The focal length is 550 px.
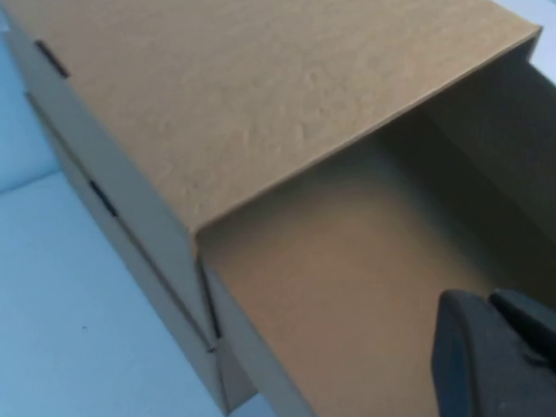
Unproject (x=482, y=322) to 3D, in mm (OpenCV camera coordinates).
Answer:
(36, 20, 101)

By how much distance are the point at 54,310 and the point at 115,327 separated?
70 mm

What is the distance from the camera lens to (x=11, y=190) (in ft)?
2.173

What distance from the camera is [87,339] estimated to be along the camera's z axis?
0.553m

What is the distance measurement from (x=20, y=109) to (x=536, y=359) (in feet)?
1.911

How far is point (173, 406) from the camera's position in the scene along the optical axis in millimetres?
511

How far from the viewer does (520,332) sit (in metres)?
0.100

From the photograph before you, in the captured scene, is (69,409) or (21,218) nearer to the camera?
(69,409)

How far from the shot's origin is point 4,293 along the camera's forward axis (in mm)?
586

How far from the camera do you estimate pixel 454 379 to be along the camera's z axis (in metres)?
0.102

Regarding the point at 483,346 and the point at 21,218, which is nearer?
the point at 483,346

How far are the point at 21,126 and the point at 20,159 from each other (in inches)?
1.90

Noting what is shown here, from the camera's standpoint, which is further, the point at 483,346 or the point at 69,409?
the point at 69,409

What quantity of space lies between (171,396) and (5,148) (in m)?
0.320

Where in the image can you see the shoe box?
(256,79)

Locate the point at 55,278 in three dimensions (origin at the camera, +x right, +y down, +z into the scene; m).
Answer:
(-0.240, 0.075, 0.597)

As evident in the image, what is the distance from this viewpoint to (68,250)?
0.620m

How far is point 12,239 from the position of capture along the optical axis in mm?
629
